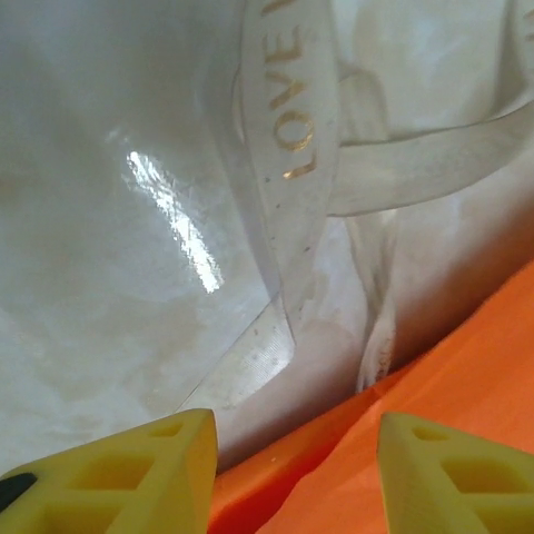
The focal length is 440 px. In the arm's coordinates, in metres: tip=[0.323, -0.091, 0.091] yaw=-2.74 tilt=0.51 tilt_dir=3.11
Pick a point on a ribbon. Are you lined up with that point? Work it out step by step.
Ribbon: at (303, 100)
Where the gripper would land: (193, 249)
Offset right in the picture ≈ 0.039 m
Offset up in the picture ≈ 0.044 m
Picture right, in the arm's axes = (cos(yaw), sin(yaw)) = (cos(-2.74), sin(-2.74)) = (-0.920, -0.391)
Picture up, in the arm's axes = (-sin(yaw), cos(yaw)) = (0.391, -0.920)
Move = offset right × picture right + offset up × picture up = 0.039 × (-0.920, -0.391) + 0.044 × (0.391, -0.920) = (-0.019, -0.056) m
Goal = tip + move = (0.323, -0.091) + (-0.019, -0.056) = (0.304, -0.147) m
Length of the move = √((-0.019)² + (-0.056)²) = 0.059 m
Lined up (within 0.02 m)? 0.059 ≥ 0.02, so no
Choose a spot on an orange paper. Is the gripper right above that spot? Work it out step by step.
Orange paper: at (523, 367)
Where the gripper would land: (193, 249)
Offset right in the picture ≈ 0.168 m
Offset up in the picture ≈ -0.114 m
Picture right, in the arm's axes = (cos(yaw), sin(yaw)) = (cos(-2.74), sin(-2.74)) = (-0.920, -0.391)
Picture up, in the arm's axes = (-sin(yaw), cos(yaw)) = (0.391, -0.920)
Move = offset right × picture right + offset up × picture up = 0.168 × (-0.920, -0.391) + (-0.114) × (0.391, -0.920) = (-0.199, 0.039) m
Goal = tip + move = (0.323, -0.091) + (-0.199, 0.039) = (0.124, -0.052) m
Length of the move = √((-0.199)² + 0.039²) = 0.203 m
Lined up (within 0.02 m)? 0.203 ≥ 0.02, so no
